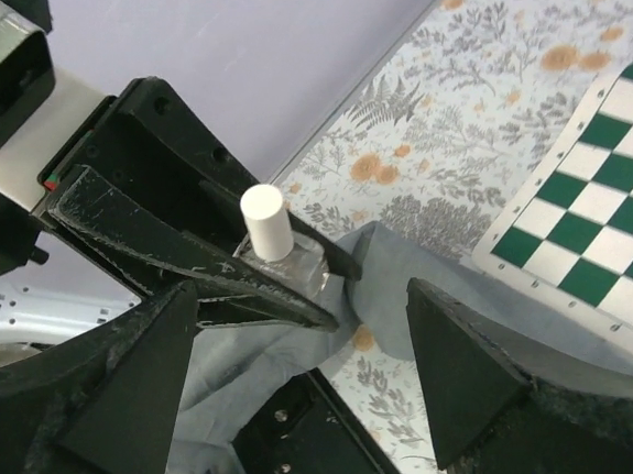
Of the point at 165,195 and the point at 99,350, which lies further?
the point at 165,195

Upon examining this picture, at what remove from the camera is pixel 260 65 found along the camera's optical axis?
2.410 ft

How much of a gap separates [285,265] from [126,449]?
0.11 meters

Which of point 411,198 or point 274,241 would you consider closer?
point 274,241

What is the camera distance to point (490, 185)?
0.54 metres

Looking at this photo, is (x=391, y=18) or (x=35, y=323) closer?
(x=35, y=323)

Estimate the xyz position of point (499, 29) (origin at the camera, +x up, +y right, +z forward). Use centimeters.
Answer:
(28.1, 24.6, 64.3)

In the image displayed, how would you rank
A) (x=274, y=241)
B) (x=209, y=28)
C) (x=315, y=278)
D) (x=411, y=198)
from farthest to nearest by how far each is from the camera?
1. (x=209, y=28)
2. (x=411, y=198)
3. (x=315, y=278)
4. (x=274, y=241)

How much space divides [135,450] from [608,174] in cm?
50.3

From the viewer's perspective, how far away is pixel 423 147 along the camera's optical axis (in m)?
0.62

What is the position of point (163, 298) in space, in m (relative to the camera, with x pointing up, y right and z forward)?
(-0.016, -0.040, 0.122)

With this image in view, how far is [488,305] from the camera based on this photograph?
0.41 metres

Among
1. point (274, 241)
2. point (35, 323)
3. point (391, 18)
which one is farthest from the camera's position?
point (391, 18)

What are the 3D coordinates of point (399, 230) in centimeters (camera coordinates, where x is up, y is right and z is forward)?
(0.8, 9.9, 57.7)

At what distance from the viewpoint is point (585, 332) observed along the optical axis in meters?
0.39

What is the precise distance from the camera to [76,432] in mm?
70

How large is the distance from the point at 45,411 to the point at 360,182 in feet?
1.99

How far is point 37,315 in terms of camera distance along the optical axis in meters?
0.46

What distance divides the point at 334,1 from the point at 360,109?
0.18 m

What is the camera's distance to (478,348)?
0.09 m

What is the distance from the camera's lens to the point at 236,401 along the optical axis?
1.438ft

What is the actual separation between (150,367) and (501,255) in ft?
1.47

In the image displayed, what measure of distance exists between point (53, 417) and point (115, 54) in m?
0.66
